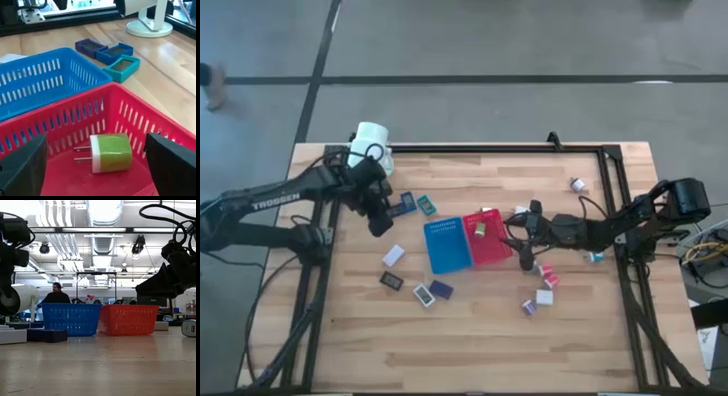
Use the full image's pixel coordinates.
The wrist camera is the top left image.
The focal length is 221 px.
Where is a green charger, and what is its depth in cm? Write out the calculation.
Location: (109, 152)
Endpoints: (102, 135), (104, 171)
Size in the image = sqrt((104 - 102)^2 + (171 - 135)^2) = 36 px
Real size ≈ 3.3 cm
Depth = focal length * real size / size in the image = 221 * 3.3 / 36 = 20.3 cm
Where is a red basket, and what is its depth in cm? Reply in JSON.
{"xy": [139, 116], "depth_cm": 20.4}
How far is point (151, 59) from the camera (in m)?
0.40
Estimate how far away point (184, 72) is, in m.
0.35
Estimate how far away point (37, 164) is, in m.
0.09
